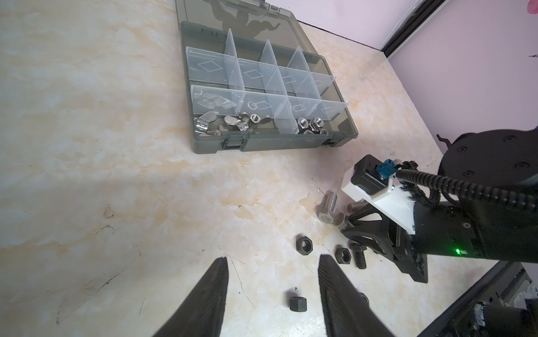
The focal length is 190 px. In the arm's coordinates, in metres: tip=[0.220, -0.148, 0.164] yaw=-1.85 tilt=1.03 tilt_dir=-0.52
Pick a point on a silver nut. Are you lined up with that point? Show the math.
Silver nut: pixel (210, 116)
Where the gripper would land if lowered vertically: (218, 273)
Offset right in the picture ≈ -0.042 m
Offset up in the picture ≈ 0.189 m
Picture right, in the arm's axes = (cos(yaw), sin(yaw)) = (cos(-1.85), sin(-1.85)) = (-0.276, -0.961)
Picture up, in the arm's axes = (-sin(yaw), cos(yaw)) = (0.961, -0.276)
Move = offset right × picture right + offset up × picture up = -0.042 × (-0.276, -0.961) + 0.189 × (0.961, -0.276) = (0.193, -0.012) m
New position = tip + move = (0.220, -0.148) + (0.193, -0.012) = (0.413, -0.160) m
Distance to move = √(0.193² + (-0.012)²) = 0.193 m
Lined up (within 0.02 m)? 0.193 ≥ 0.02, so no
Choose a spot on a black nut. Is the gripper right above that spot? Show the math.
Black nut: pixel (303, 245)
Where the gripper would land if lowered vertically: (218, 273)
Offset right in the picture ≈ 0.117 m
Offset up in the picture ≈ 0.034 m
Picture right, in the arm's axes = (cos(yaw), sin(yaw)) = (cos(-1.85), sin(-1.85)) = (-0.276, -0.961)
Picture up, in the arm's axes = (-sin(yaw), cos(yaw)) = (0.961, -0.276)
Move = offset right × picture right + offset up × picture up = 0.117 × (-0.276, -0.961) + 0.034 × (0.961, -0.276) = (0.000, -0.122) m
New position = tip + move = (0.220, -0.148) + (0.000, -0.122) = (0.220, -0.270) m
Distance to move = √(0.000² + (-0.122)²) = 0.122 m
Lined up (within 0.02 m)? 0.122 ≥ 0.02, so no
